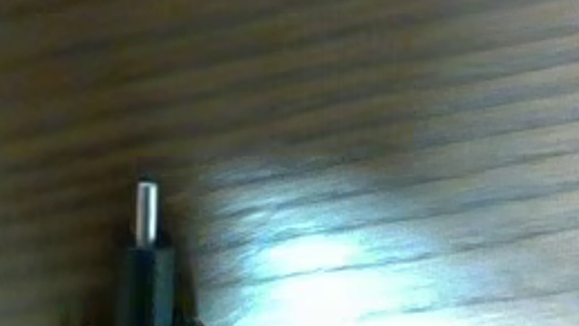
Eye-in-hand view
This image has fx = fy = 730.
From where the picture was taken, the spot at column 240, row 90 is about 8.4 centimetres away.
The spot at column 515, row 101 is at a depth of 8.9 centimetres.
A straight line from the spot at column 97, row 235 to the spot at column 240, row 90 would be 2.5 centimetres long.
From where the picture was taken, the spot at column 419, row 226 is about 9.3 centimetres away.
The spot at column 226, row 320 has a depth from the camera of 9.5 centimetres.
